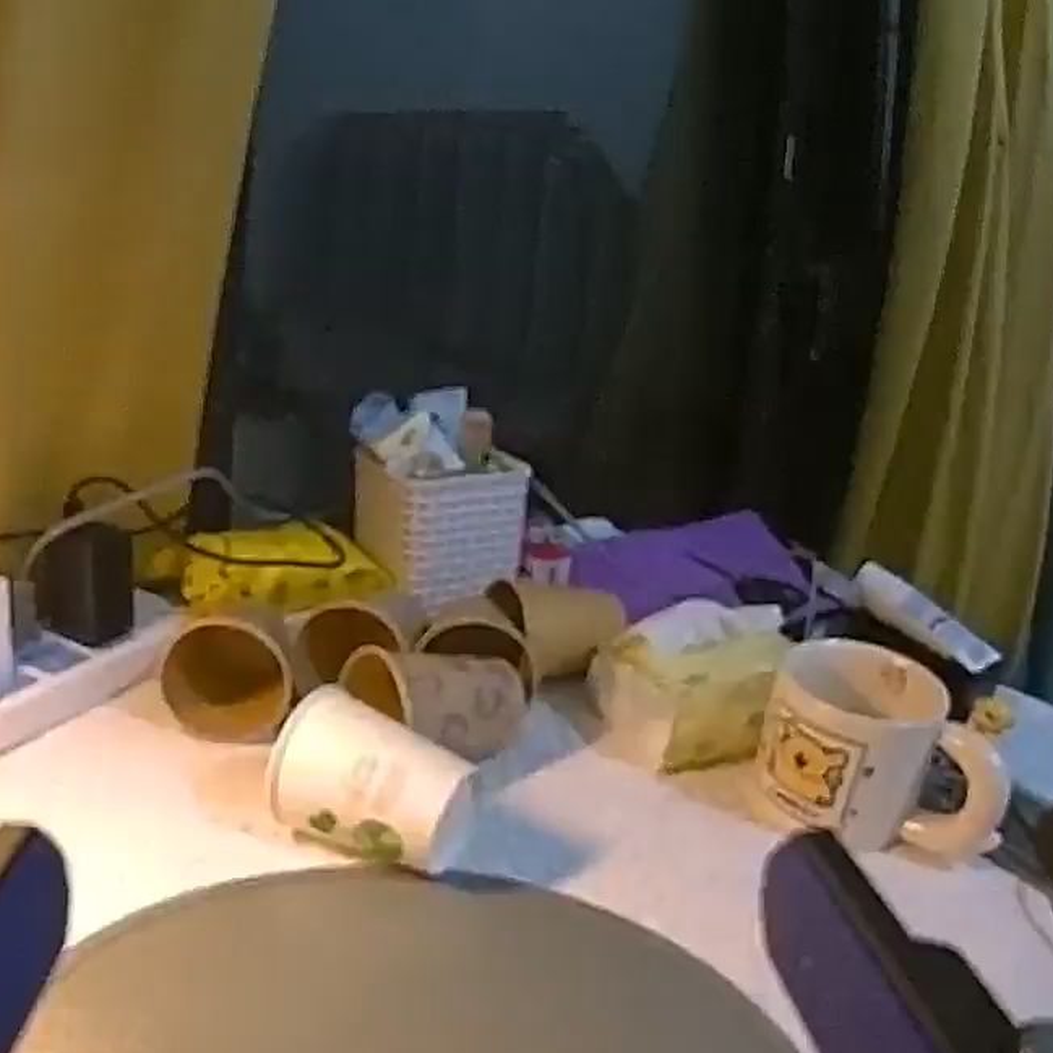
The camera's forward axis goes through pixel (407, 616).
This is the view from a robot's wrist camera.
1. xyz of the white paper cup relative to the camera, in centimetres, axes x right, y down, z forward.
(-1.5, 8.9, 42.6)
